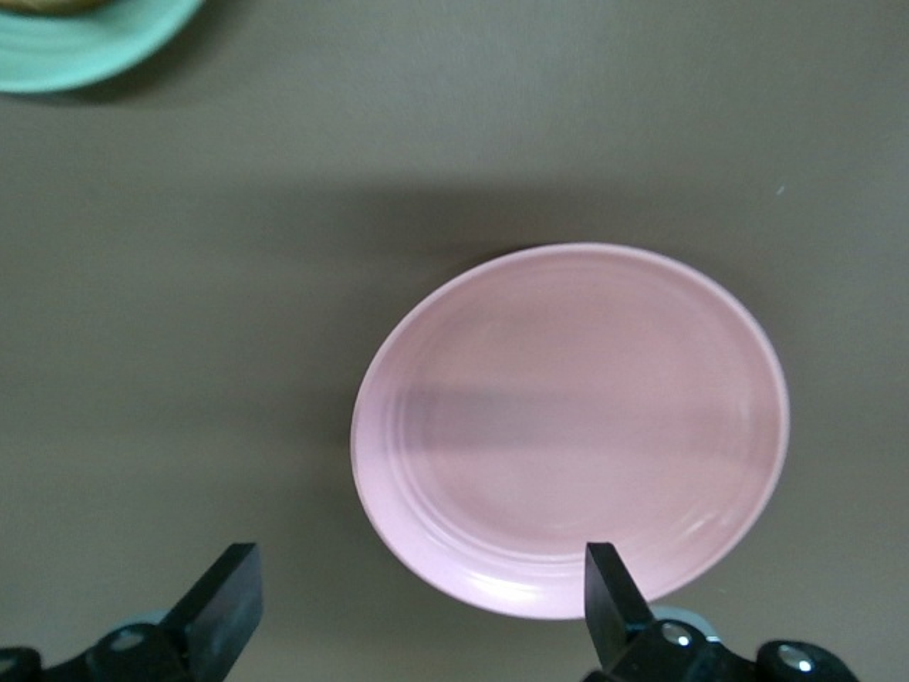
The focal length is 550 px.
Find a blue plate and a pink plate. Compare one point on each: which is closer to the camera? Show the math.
Blue plate: at (49, 53), depth ≈ 20.7 cm
Pink plate: at (578, 394), depth ≈ 26.9 cm
Depths: 20.7 < 26.9
Closer to the camera: blue plate
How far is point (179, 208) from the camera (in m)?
0.240
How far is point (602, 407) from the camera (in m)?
0.271
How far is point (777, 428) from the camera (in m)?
0.243
